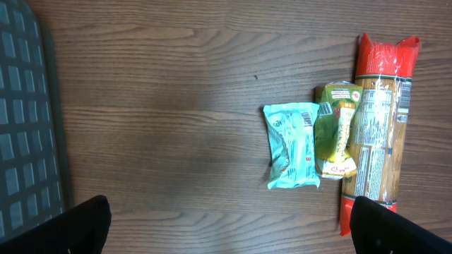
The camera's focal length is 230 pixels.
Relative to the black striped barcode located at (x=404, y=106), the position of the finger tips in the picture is lower.
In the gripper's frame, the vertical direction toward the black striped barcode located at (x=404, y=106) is down.
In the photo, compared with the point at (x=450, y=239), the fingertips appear higher.
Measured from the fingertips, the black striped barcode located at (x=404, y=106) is 35.1 cm away.
